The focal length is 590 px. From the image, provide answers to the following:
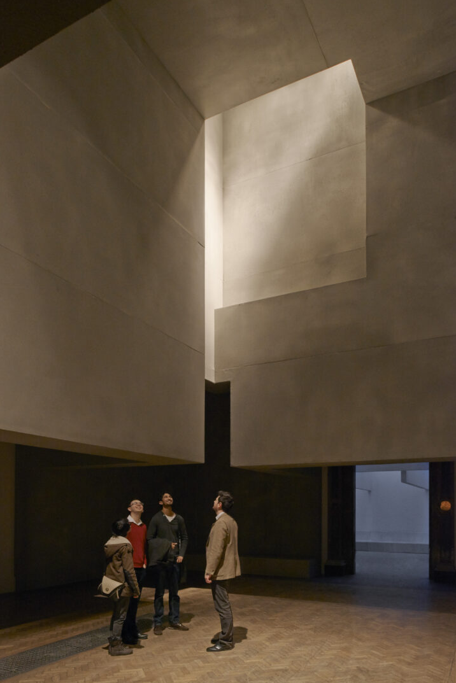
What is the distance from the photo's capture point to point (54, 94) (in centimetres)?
634

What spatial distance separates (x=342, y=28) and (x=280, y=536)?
980cm

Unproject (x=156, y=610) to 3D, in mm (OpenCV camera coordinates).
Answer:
(-817, 3093, 6734)

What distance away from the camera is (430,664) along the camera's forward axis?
5.50 m

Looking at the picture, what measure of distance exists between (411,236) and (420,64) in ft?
8.01

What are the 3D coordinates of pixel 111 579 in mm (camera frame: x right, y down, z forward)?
(-1111, 2278, 5598)

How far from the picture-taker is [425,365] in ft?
25.1

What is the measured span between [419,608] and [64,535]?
21.5ft

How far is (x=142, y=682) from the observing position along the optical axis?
195 inches

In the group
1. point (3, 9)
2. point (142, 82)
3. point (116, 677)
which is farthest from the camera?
point (142, 82)

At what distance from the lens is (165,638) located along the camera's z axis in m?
6.43

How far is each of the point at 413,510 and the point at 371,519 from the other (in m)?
1.64

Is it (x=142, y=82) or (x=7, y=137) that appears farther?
(x=142, y=82)

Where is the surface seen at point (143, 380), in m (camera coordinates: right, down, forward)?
(-1.08, 0.50, 7.48)

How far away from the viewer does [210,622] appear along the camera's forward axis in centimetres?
730

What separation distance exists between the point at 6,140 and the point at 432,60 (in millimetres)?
5912

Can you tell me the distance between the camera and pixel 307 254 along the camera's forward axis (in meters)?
9.58

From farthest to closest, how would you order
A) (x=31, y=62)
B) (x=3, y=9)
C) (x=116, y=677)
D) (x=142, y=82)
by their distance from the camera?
1. (x=142, y=82)
2. (x=31, y=62)
3. (x=116, y=677)
4. (x=3, y=9)

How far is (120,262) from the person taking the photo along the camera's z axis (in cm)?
721

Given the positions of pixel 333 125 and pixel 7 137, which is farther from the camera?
pixel 333 125

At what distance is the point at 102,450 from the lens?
6.99m

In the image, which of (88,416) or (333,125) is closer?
(88,416)

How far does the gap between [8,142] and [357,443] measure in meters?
5.61
